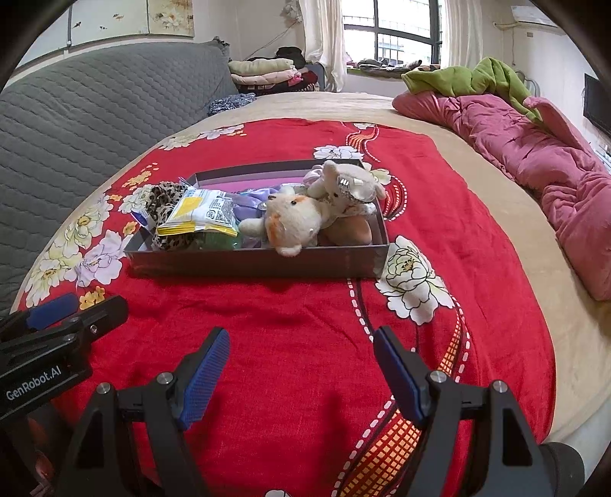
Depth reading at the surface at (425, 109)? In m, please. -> 0.717
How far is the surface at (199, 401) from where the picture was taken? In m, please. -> 0.072
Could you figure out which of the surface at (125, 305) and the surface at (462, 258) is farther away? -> surface at (462, 258)
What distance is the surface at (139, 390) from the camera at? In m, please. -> 0.063
